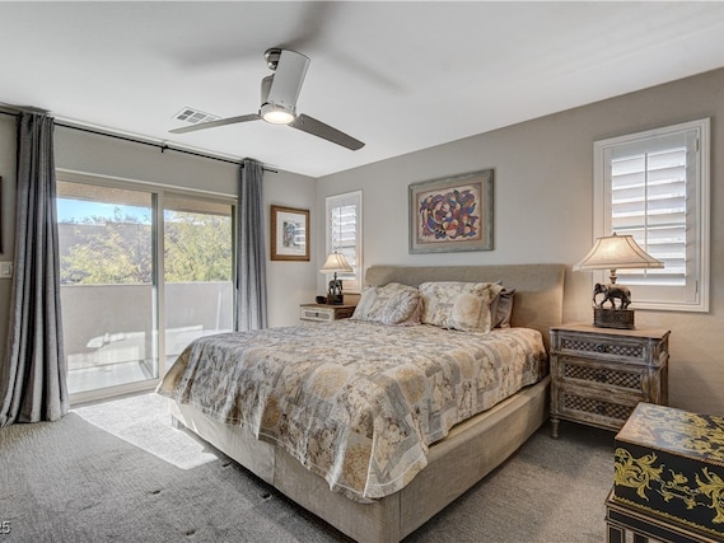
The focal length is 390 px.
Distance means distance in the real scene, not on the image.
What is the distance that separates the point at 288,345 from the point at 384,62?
1.95 m

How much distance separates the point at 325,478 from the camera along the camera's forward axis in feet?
5.58

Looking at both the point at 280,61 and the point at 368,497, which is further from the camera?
the point at 280,61

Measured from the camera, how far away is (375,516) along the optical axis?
62.2 inches

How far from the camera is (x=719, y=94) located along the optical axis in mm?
2750

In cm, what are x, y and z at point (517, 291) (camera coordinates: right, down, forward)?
(138, 18, 351)

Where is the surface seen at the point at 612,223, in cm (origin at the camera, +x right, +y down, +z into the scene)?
(196, -38, 311)

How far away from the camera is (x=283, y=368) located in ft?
6.75

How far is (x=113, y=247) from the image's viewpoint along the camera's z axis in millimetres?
3791

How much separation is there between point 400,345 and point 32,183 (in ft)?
10.9

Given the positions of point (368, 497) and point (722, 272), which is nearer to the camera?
point (368, 497)

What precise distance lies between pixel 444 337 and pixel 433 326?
1.87ft

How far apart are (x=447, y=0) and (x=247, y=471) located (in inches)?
114

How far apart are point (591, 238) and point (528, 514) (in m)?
2.21

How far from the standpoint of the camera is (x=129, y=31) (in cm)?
216

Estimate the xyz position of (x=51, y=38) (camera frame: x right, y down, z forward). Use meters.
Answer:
(-1.83, -1.37, 2.20)

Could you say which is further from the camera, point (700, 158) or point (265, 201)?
point (265, 201)

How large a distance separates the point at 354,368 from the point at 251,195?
11.1ft

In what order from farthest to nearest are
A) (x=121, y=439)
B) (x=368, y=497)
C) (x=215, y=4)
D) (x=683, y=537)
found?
(x=121, y=439), (x=215, y=4), (x=368, y=497), (x=683, y=537)

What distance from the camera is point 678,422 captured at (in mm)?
1505

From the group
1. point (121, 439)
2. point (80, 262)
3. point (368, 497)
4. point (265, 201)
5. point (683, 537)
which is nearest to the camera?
point (683, 537)

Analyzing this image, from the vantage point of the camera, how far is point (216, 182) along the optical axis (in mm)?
4501

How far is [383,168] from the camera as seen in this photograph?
4762 mm
